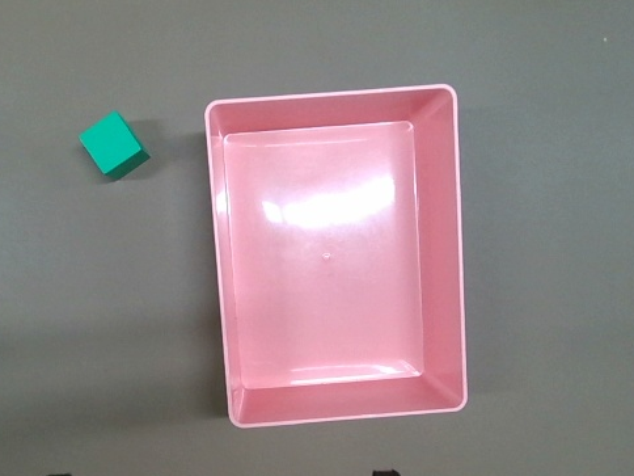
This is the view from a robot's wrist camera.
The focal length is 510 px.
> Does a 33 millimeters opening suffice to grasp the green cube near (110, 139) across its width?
nope
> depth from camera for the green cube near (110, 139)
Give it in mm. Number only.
527
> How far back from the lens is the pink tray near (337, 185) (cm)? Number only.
57.6
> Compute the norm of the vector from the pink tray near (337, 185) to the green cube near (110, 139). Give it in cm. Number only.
25.1
